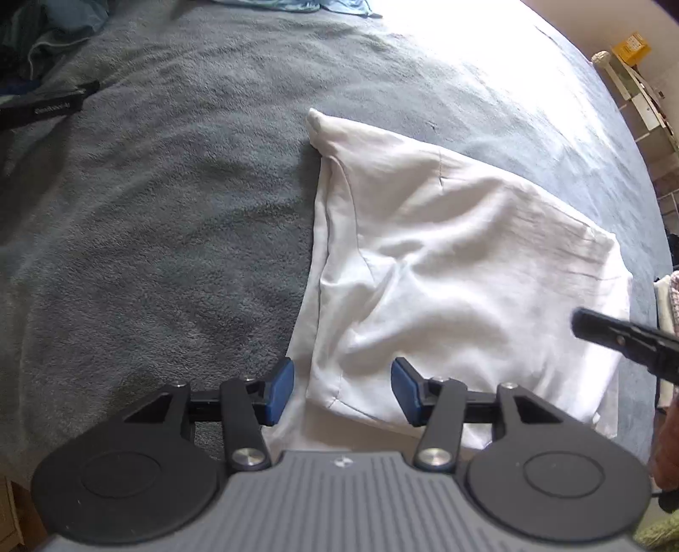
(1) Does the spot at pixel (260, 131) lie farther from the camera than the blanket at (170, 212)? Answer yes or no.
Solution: Yes
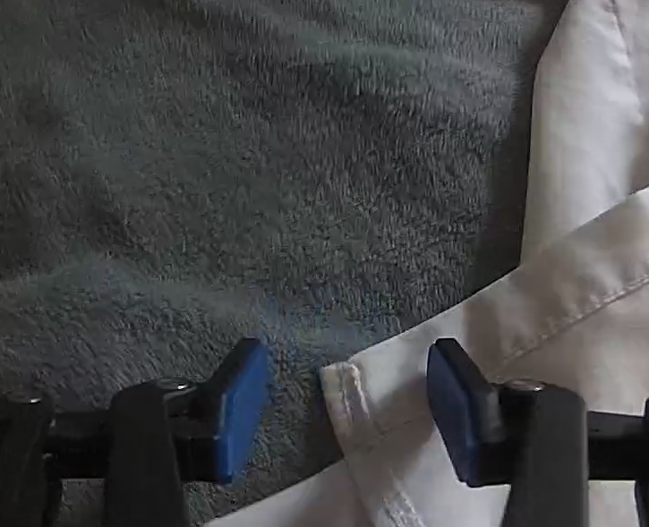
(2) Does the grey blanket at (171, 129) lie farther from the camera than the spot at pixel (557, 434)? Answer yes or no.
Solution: Yes
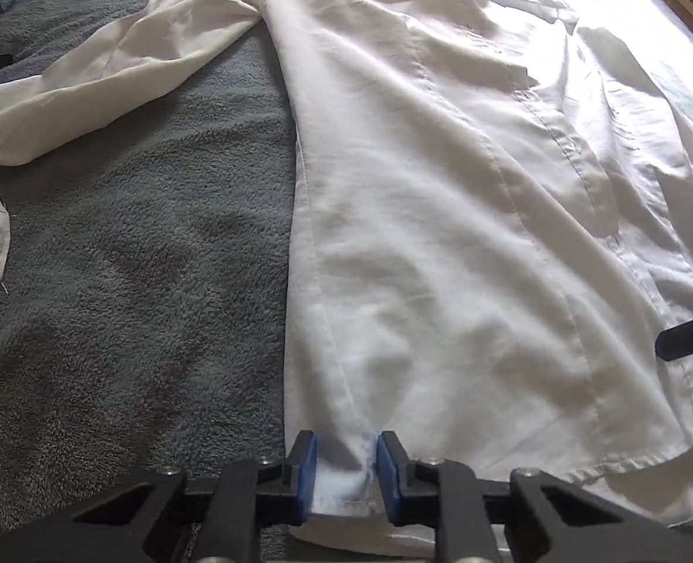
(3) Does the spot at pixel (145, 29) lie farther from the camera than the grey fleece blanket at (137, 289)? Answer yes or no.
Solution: Yes
